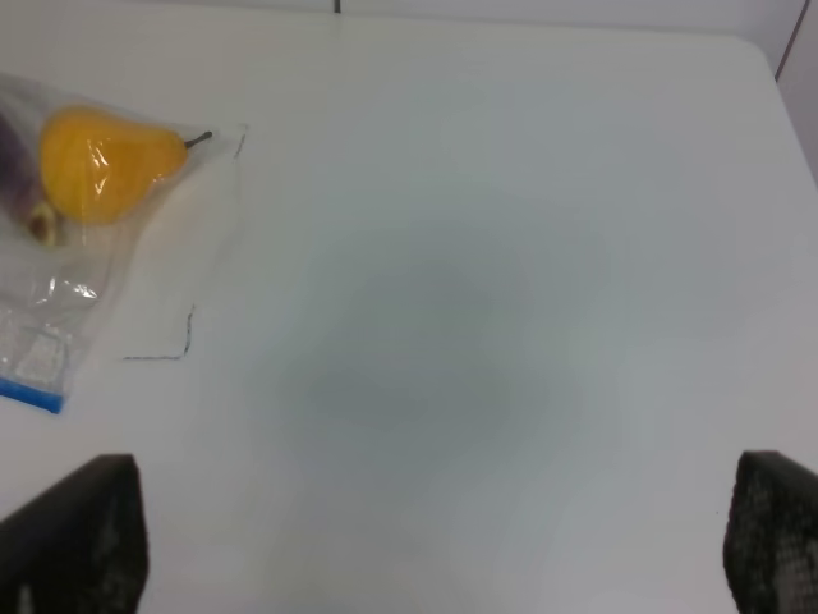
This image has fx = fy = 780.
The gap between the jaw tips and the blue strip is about 38.5 cm.
